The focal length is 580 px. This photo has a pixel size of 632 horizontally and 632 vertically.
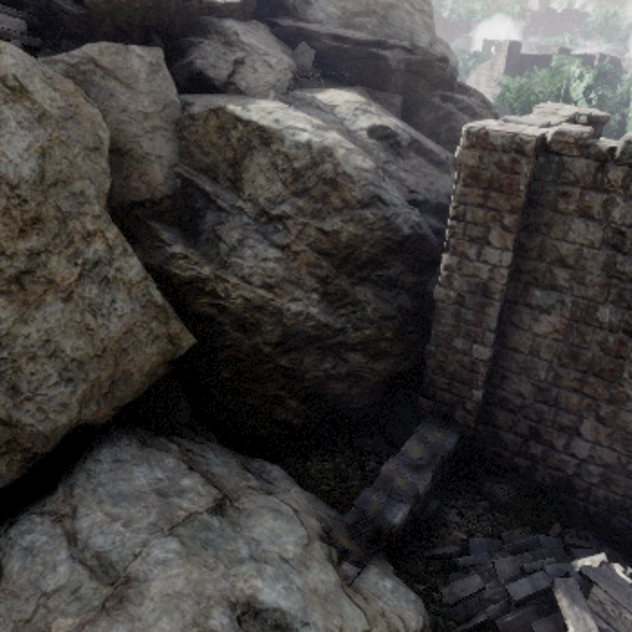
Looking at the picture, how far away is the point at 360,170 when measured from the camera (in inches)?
473

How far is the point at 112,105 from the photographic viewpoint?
11507 mm

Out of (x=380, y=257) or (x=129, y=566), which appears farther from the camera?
(x=380, y=257)

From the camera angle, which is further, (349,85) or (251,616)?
(349,85)

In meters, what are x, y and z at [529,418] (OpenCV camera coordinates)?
(4.42, 2.10, 11.45)

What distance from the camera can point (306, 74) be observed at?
712 inches

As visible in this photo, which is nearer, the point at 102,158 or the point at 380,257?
the point at 102,158

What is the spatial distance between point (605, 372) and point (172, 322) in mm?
8040

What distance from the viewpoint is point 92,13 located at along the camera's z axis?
1214 centimetres

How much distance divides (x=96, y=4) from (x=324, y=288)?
7.13 m

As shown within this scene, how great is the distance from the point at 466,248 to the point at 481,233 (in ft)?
1.31

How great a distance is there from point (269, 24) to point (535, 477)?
1622 cm

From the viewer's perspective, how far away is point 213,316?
11.6m

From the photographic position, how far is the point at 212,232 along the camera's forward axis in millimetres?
11896

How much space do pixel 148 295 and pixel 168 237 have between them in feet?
4.68

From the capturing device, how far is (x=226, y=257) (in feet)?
38.0

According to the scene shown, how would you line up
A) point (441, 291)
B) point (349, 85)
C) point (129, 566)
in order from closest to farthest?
point (129, 566) < point (441, 291) < point (349, 85)

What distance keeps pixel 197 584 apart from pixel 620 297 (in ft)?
26.5

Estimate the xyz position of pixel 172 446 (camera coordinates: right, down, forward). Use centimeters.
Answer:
(-256, 239, 1071)

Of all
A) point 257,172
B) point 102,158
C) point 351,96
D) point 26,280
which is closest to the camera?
point 26,280

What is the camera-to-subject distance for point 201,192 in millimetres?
12118

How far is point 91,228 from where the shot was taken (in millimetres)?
10083

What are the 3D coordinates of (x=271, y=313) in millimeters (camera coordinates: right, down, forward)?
(-837, -44, 11653)
